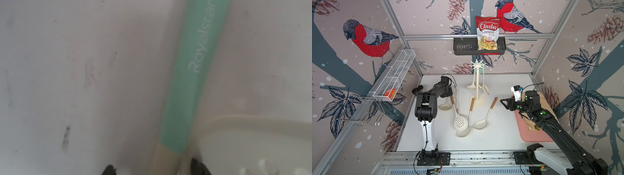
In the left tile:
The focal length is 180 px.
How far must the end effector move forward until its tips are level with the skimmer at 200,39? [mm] The skimmer at 200,39 is 21 millimetres ahead.
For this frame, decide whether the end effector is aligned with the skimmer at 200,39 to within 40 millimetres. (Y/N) N
